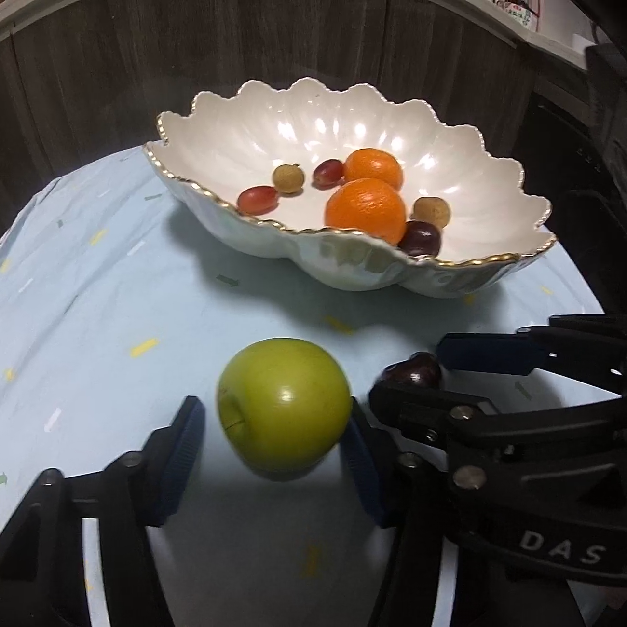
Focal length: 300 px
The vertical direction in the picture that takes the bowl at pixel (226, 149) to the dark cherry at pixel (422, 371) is down.
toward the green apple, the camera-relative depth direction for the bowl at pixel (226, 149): closer
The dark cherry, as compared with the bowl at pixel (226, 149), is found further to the right in the image.
